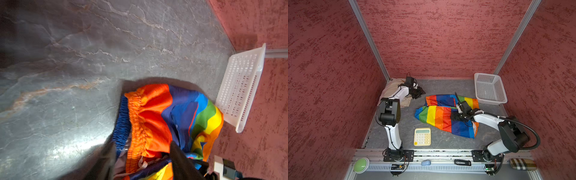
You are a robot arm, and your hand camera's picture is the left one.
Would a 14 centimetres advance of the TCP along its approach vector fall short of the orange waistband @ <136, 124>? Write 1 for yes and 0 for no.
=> 0
